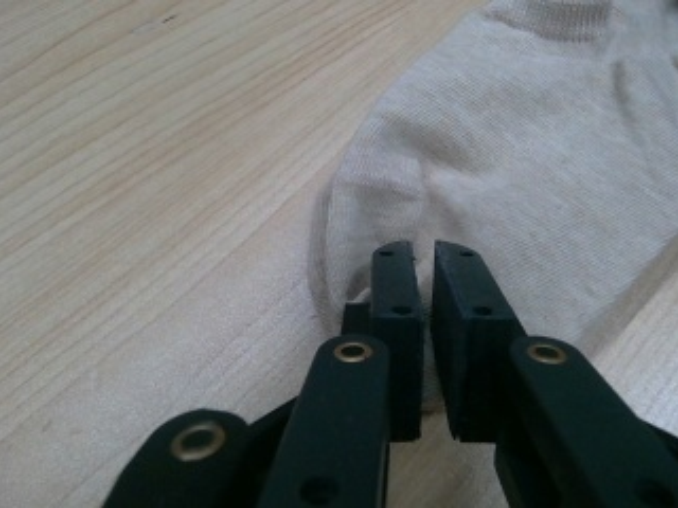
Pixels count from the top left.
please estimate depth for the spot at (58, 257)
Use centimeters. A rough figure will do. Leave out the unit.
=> 14
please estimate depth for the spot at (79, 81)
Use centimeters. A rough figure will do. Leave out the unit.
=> 17
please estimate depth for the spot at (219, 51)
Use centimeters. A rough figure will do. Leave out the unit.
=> 17
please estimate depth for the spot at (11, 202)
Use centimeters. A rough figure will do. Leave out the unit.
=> 15
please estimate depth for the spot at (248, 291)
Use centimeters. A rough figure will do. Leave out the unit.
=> 13
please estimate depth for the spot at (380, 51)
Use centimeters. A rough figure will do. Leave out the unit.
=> 16
